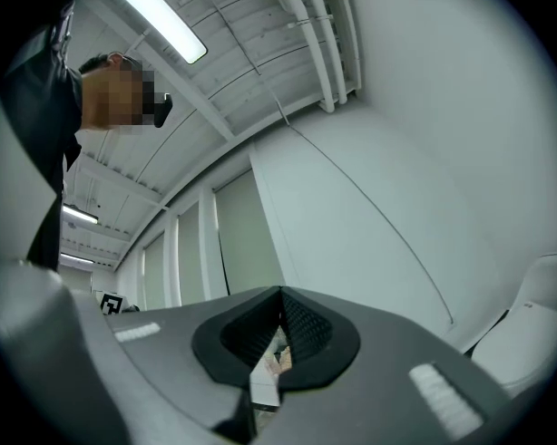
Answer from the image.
camera depth of the spot at 270,188: 1136 mm
est. distance the spot at 270,188 to the spot at 404,265: 1084 mm
Euclidean distance the spot at 158,185 to the spot at 404,154: 2908 mm
distance from the spot at 398,256 to the spot at 180,180: 2385 mm
